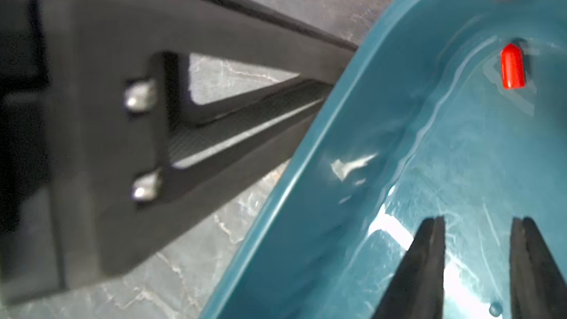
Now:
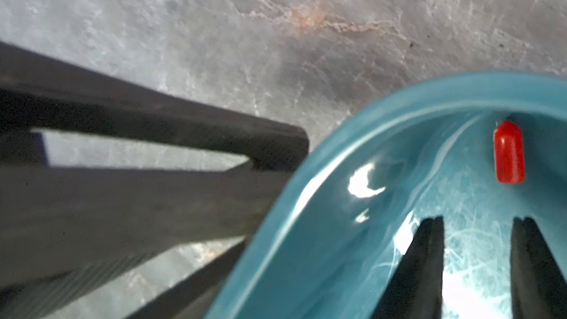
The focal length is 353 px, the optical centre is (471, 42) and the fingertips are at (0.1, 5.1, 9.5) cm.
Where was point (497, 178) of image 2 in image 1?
[503, 89]
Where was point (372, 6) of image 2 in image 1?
out of view
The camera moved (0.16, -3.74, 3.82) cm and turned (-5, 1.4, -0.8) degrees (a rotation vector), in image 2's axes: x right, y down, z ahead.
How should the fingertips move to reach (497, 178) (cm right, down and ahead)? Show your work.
Match in image 1: (503, 89)
Lens distortion: small
Corrected for the turn = (503, 89) rotated by (5, -1.4, 0.8) degrees = (494, 58)
Disparity in y = 58 − 178 = -120 px
Pixels from centre = 58 − 42 = 16 px
Depth = (focal length × move down − pixels from centre × move ahead) ÷ disparity = (353 × (-3.74) − 16 × 3.82) ÷ (-120) = (-1320.22 − 61.12) ÷ (-120) = -1381.34 ÷ (-120) = 11.5 cm
Right of the camera ≈ 0.8 cm
Down from the camera ≈ 4.1 cm
Offset = (right, down, depth) − fingertips = (0.8, 4.1, 11.5) − (0.1, 5.1, 9.5) = (0.7, -1.0, 2.0) cm
Would the fingertips close on that exact spot? no
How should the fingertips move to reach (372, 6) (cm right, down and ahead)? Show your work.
Match in image 1: out of view, so can't triangulate
Depth by eye ≈ 13.5 cm
Right of the camera = (x − centre x) × depth ÷ focal length = (372 − 471) × 13.5 ÷ 353 = -3.8 cm
Down from the camera = (y − centre y) × depth ÷ focal length = (6 − 42) × 13.5 ÷ 353 = -1.4 cm
Offset = (right, down, depth) − fingertips = (-3.8, -1.4, 13.5) − (0.1, 5.1, 9.5) = (-3.9, -6.5, 4.0) cm
Would the fingertips close on that exact spot? no
